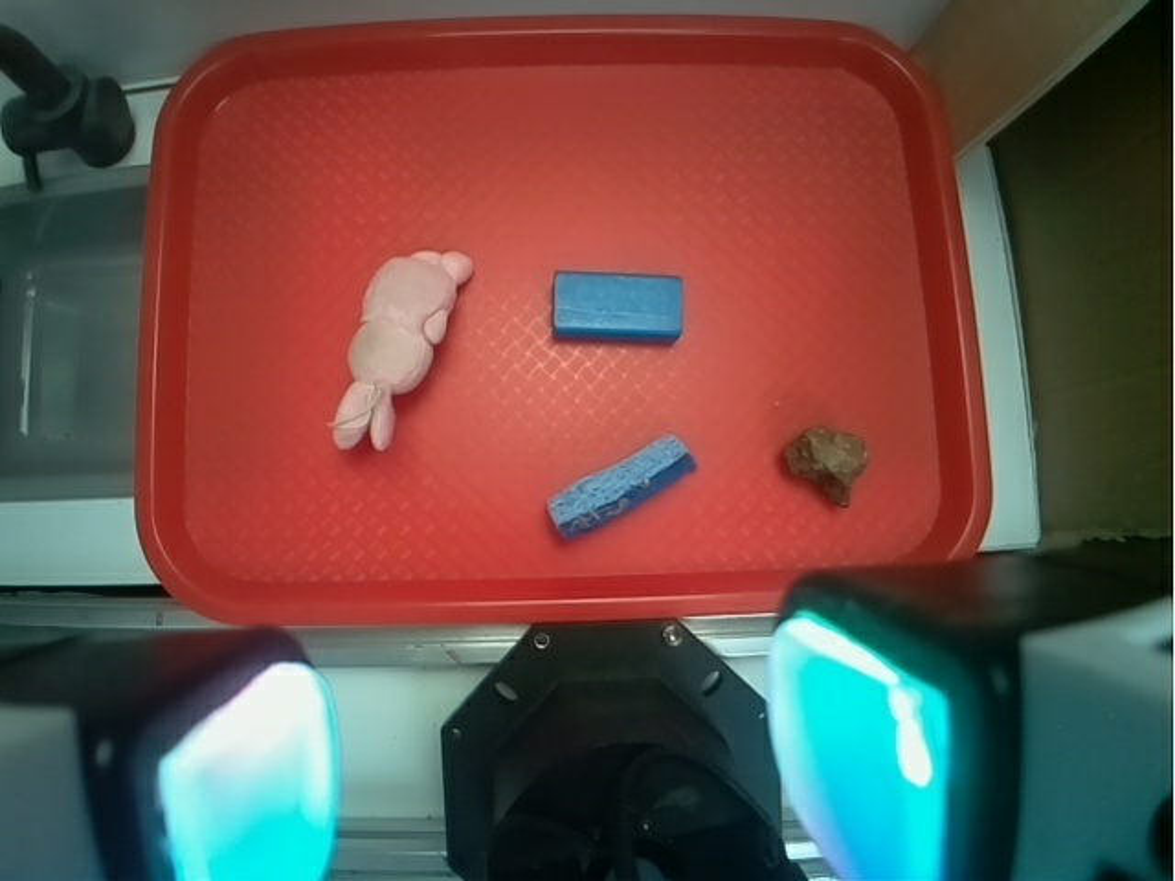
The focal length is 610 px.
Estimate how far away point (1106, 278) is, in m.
0.261
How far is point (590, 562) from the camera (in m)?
0.292
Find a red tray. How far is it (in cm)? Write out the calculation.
Position in the image: (551, 595)
Edges: (141, 335), (972, 303)
Span in the image = √((972 − 141)² + (335 − 303)²) = 832 px
Real span ≈ 41.4 cm
Depth = focal length × real span ÷ span in the image = 610 × 41.4 ÷ 832 = 30.4 cm
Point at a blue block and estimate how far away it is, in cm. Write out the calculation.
Position in the image: (617, 305)
Edges: (552, 305), (683, 309)
Span in the image = √((683 − 552)² + (309 − 305)²) = 131 px
Real span ≈ 6.4 cm
Depth = focal length × real span ÷ span in the image = 610 × 6.4 ÷ 131 = 29.8 cm
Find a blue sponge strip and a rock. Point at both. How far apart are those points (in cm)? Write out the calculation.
Blue sponge strip: pixel (621, 483), depth ≈ 28.3 cm
Rock: pixel (827, 463), depth ≈ 28.2 cm
Offset across the image ≈ 9.7 cm
Depth offset = 28.3 − 28.2 = 0.1 cm
Total distance = √(offset across the image² + depth offset²) = √(9.7² + 0.1²) = 9.7 cm
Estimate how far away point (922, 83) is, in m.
0.304
